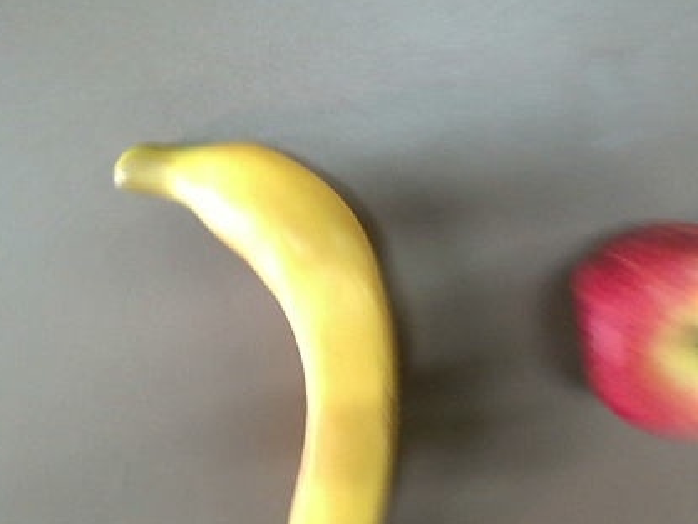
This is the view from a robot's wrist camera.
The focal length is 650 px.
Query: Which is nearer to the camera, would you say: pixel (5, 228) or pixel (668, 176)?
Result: pixel (668, 176)
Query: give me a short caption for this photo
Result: a banana and a red apple on a plain gray surface.
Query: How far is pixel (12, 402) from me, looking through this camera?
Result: about 0.277 m
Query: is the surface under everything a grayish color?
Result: yes, the surface is gray.
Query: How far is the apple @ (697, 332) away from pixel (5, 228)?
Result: about 0.246 m
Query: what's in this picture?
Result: it's a slightly blurry view of a curved yellow banana on a gray surface, with part of a red and yellow apple at the right edge.
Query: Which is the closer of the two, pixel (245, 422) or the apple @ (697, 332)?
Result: the apple @ (697, 332)
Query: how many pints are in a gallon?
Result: there are 8 pints in a gallon.
